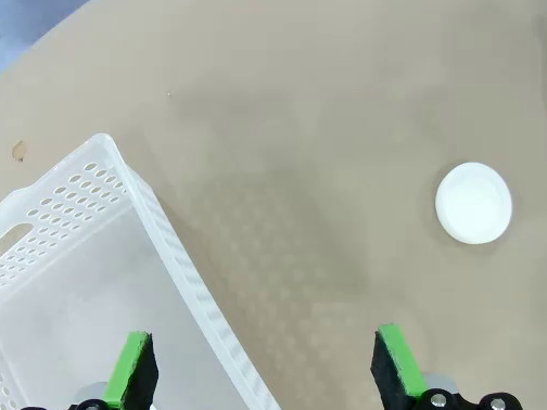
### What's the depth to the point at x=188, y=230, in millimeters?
259

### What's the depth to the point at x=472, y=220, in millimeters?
236

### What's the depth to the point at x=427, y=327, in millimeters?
235

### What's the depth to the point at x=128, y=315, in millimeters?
251

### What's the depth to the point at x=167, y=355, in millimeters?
244

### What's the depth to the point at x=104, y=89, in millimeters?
286

